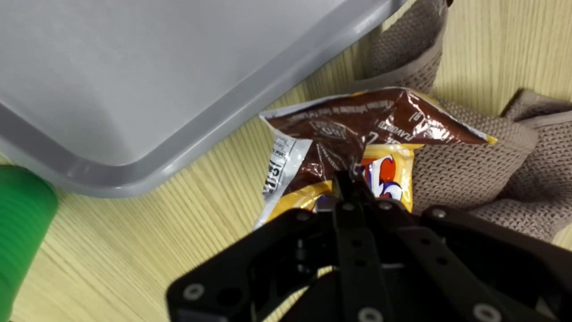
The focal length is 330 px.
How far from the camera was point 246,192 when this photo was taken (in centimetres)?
28.0

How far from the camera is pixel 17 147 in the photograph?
21.6 centimetres

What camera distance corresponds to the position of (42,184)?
24.6 cm

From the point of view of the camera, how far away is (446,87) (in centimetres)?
24.6

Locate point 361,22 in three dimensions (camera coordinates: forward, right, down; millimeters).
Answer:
(196, 44, -81)

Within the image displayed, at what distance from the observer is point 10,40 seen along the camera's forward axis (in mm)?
193

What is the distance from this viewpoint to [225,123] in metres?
0.222

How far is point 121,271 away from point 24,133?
0.160 metres

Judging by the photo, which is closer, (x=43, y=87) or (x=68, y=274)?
(x=43, y=87)

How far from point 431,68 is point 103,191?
241 mm

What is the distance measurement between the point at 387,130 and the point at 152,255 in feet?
0.841

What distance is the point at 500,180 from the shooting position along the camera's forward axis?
0.237 metres

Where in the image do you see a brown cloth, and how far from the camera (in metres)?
(464, 174), 0.234 metres

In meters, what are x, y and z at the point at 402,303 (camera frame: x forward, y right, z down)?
(0.082, 0.029, 0.037)

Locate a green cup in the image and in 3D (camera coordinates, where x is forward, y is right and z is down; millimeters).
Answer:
[22, 242], at (211, -173, 55)

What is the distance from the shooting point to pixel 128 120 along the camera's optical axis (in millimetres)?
229

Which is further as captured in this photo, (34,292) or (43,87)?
(34,292)

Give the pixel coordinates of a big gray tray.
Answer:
(156, 76)

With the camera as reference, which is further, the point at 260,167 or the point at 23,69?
the point at 260,167

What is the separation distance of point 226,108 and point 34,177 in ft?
0.511
